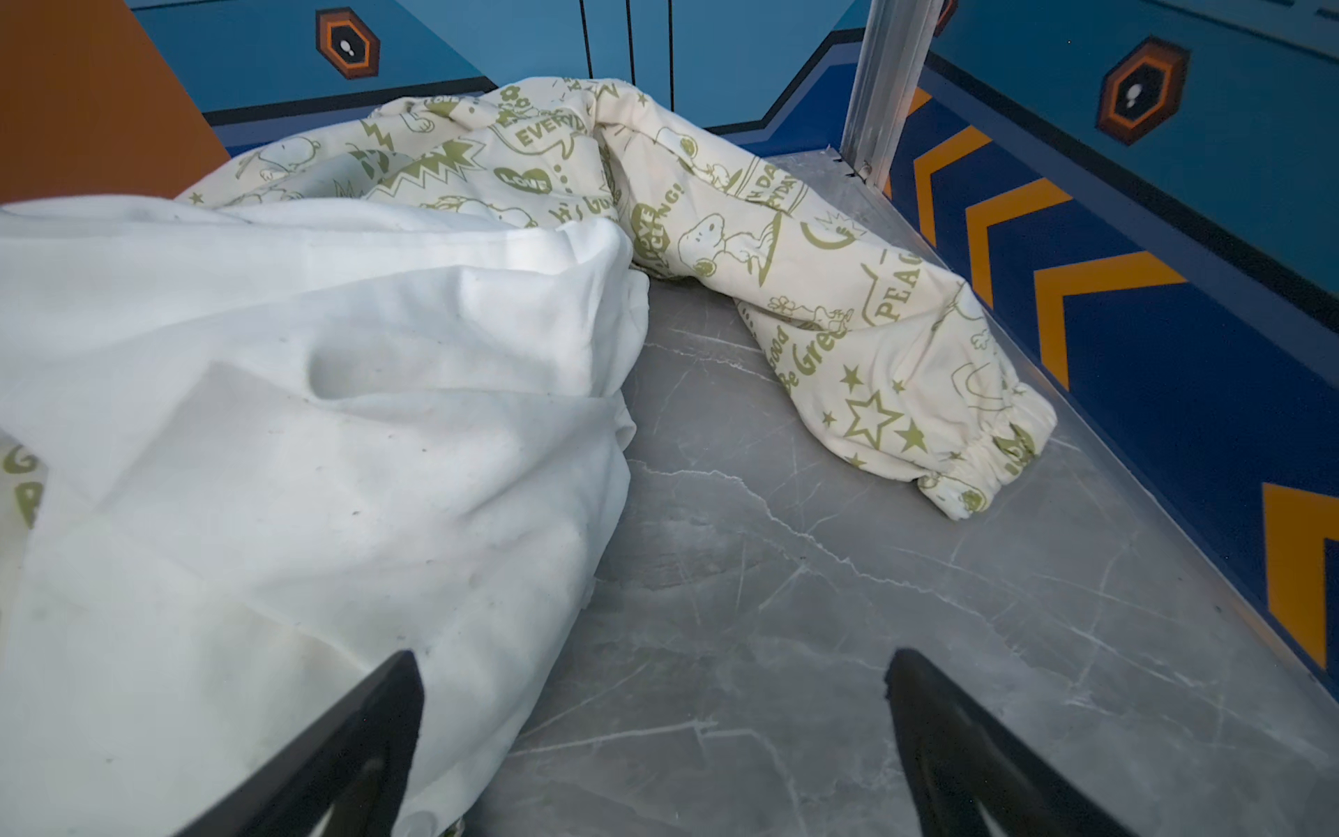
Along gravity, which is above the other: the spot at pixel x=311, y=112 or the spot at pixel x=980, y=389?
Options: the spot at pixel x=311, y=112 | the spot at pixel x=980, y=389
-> the spot at pixel x=311, y=112
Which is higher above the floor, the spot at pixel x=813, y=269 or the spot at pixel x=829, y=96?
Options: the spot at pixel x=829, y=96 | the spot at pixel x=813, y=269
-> the spot at pixel x=813, y=269
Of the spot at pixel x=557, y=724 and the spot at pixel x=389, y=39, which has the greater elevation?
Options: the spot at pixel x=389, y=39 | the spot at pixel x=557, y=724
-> the spot at pixel x=389, y=39
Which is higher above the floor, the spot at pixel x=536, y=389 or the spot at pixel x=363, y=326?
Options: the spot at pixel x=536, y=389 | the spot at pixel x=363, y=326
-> the spot at pixel x=363, y=326
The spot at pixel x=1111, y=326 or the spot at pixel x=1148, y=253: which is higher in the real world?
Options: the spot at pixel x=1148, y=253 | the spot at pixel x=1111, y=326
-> the spot at pixel x=1148, y=253
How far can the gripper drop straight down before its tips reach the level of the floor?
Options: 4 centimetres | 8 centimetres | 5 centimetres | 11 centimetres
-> 11 centimetres
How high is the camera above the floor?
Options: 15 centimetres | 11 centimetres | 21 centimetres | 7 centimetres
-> 21 centimetres
